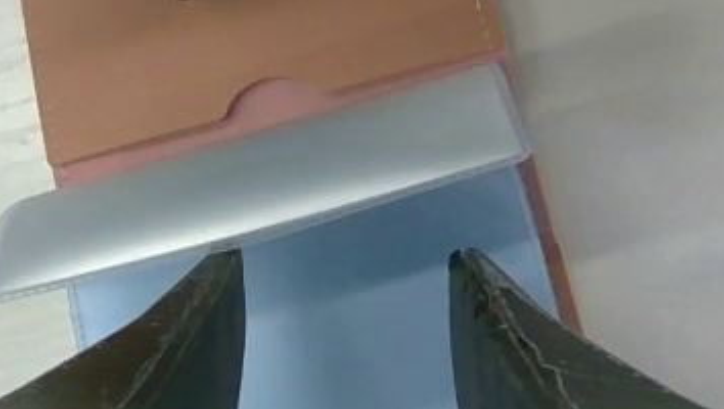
Q1. What's the distance from my viewpoint to pixel (708, 324) in centimeters? Return JSON.
A1. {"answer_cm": 18.4}

Q2. Camera distance of pixel (712, 309) in centimeters? Return JSON.
A2. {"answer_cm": 18.4}

Q3. Which one is deeper in the image, pixel (215, 207) or pixel (181, 129)? Return JSON.
A3. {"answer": "pixel (181, 129)"}

Q4. Say the depth of pixel (448, 391). [centimeters] Return JSON.
A4. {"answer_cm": 18.6}

Q5. Along the viewing direction, how far away is pixel (702, 3) in centimeters? Return JSON.
A5. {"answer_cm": 18.8}

Q6. How far into the scene is pixel (569, 58), counting from the camera in centimeters? Return JSON.
A6. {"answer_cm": 19.0}

Q7. How far is pixel (712, 309) away from pixel (448, 391) in centimeters? Return JSON.
A7. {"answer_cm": 5.7}

